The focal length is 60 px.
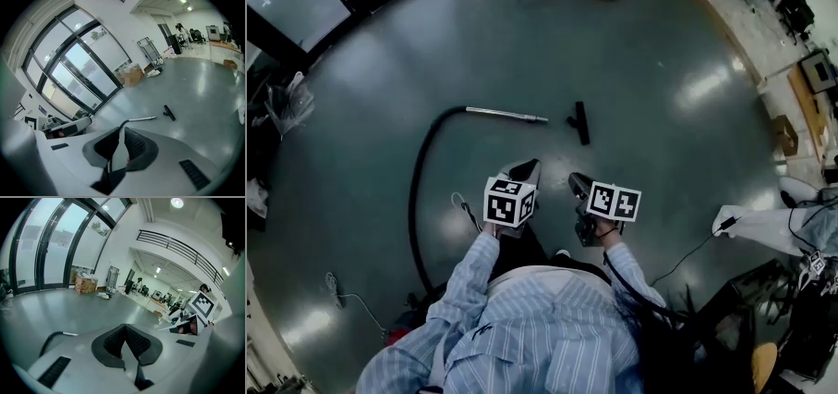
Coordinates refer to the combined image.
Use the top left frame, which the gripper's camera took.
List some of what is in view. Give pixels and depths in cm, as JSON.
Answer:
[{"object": "nozzle", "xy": [169, 112], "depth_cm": 68.4}]

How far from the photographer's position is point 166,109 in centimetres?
73.2

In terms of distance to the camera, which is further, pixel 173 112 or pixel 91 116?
pixel 91 116

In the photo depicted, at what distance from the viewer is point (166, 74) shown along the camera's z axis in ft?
4.031

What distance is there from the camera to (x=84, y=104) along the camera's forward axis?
6.359ft

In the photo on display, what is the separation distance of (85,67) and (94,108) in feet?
4.886

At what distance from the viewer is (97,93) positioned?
1.970 metres

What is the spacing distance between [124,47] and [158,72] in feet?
4.535

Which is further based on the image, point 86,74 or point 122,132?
point 86,74

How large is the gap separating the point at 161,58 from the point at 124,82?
5.486 feet

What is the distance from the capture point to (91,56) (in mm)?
1449

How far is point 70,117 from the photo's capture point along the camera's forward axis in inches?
75.94

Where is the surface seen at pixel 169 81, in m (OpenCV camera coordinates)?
(1.034, -0.386, 1.041)

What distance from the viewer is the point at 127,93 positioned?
172.8 centimetres

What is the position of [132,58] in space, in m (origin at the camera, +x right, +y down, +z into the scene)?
(0.348, -1.401, 1.805)

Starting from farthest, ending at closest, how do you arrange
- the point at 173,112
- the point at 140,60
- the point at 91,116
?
1. the point at 91,116
2. the point at 140,60
3. the point at 173,112

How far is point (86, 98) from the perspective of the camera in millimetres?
1890

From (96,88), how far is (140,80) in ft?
4.854
